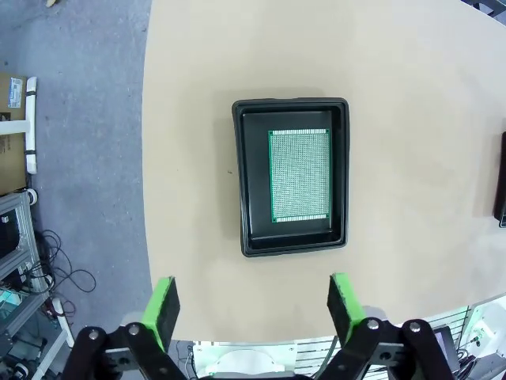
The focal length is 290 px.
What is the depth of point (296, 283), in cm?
40.1
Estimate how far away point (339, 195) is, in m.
0.348
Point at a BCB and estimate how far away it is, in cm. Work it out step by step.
Location: (299, 176)
Opposite edges: (298, 129), (302, 220)
Size in the image = √((302 − 298)² + (220 − 129)²) = 91 px
Real size ≈ 11.9 cm
Distance = focal length × real size / size in the image = 290 × 11.9 / 91 = 37.9 cm
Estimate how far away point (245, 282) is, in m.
0.394
